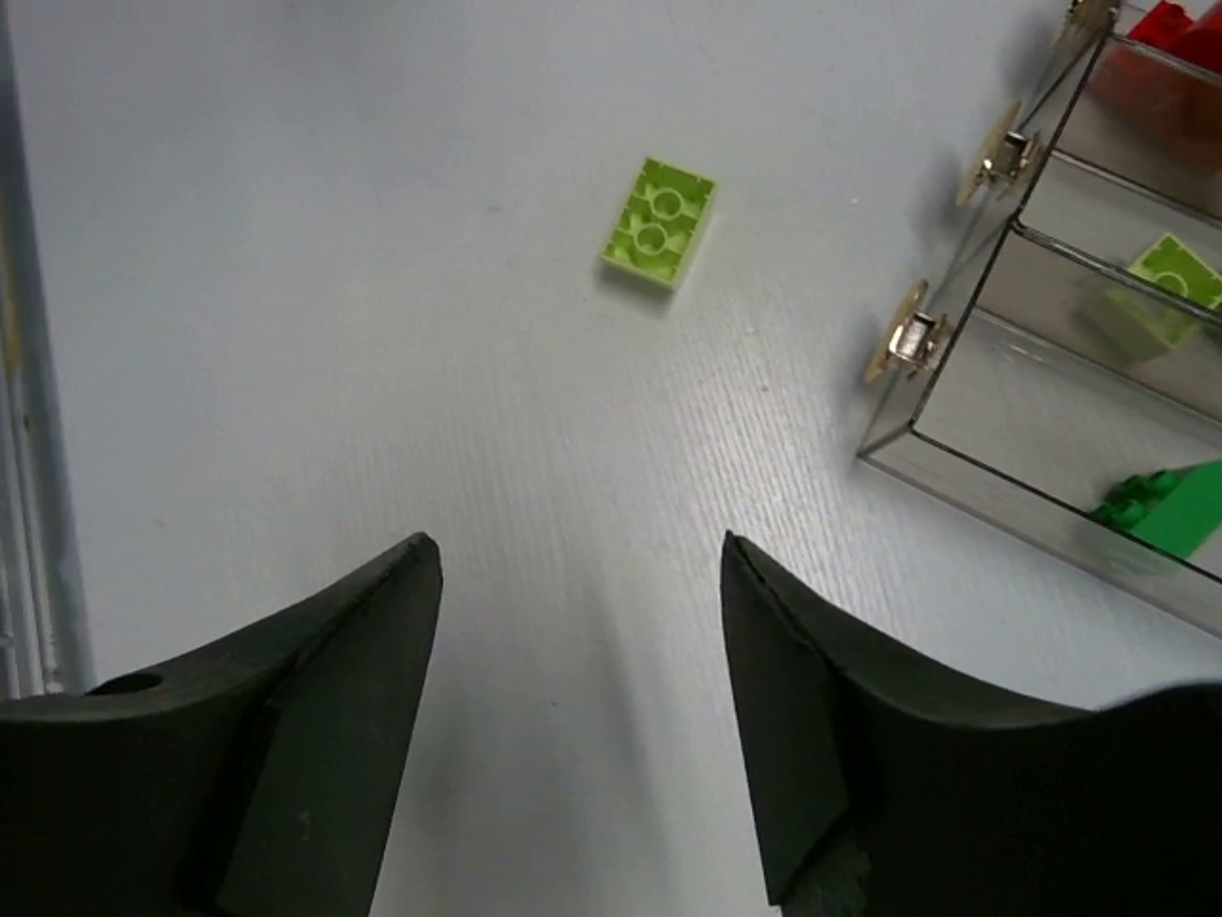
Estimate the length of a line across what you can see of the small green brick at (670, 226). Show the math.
True span ≈ 3.3 cm
Endpoints: (624, 206), (698, 239)
Span in the image = sqrt((698 - 624)^2 + (239 - 206)^2) = 81 px
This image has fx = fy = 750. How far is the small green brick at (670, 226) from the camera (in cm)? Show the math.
Distance from the camera = focal length * true span / span in the image = 750 * 3.3 / 81 = 30.6 cm
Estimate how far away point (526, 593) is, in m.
0.297
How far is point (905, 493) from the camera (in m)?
0.295
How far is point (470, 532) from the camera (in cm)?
30.2
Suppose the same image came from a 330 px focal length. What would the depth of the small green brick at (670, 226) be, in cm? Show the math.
Distance from the camera = focal length * true span / span in the image = 330 * 3.3 / 81 = 13.4 cm
